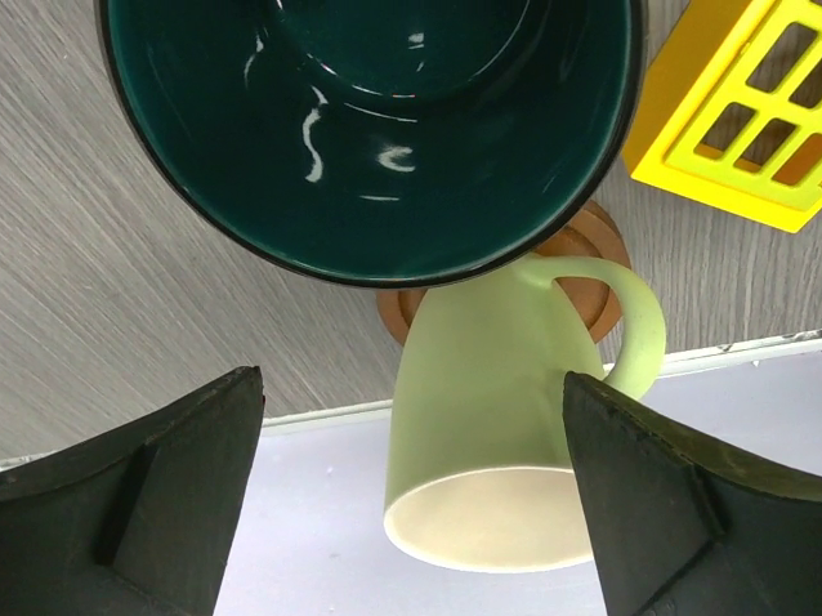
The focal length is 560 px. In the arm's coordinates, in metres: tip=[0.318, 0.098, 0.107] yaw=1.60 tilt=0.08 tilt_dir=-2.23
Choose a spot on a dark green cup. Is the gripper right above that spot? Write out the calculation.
Dark green cup: at (419, 80)
Spot straight below the gripper: (429, 180)
Error right in the picture ≈ -0.003 m
Error up in the picture ≈ 0.046 m
Picture right, in the arm's axes = (cos(yaw), sin(yaw)) = (cos(1.60), sin(1.60)) = (-0.029, 1.000)
Picture up, in the arm's axes = (-sin(yaw), cos(yaw)) = (-1.000, -0.029)
Move = error right · picture right + error up · picture up = -0.003 · (-0.029, 1.000) + 0.046 · (-1.000, -0.029) = (-0.046, -0.004) m
Goal = tip + move = (0.318, 0.098) + (-0.046, -0.004) = (0.272, 0.094) m
Length of the move = √((-0.046)² + (-0.004)²) = 0.046 m
Lined up (within 0.02 m)? 0.046 ≥ 0.02, so no
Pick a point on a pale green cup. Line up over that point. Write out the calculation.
Pale green cup: at (483, 514)
Spot straight below the gripper: (429, 180)
Error right in the picture ≈ 0.025 m
Error up in the picture ≈ -0.076 m
Picture right, in the arm's axes = (cos(yaw), sin(yaw)) = (cos(1.60), sin(1.60)) = (-0.029, 1.000)
Picture up, in the arm's axes = (-sin(yaw), cos(yaw)) = (-1.000, -0.029)
Move = error right · picture right + error up · picture up = 0.025 · (-0.029, 1.000) + (-0.076) · (-1.000, -0.029) = (0.075, 0.027) m
Goal = tip + move = (0.318, 0.098) + (0.075, 0.027) = (0.393, 0.125) m
Length of the move = √(0.075² + 0.027²) = 0.080 m
Lined up before the move (within 0.02 m)? 0.080 ≥ 0.02, so no
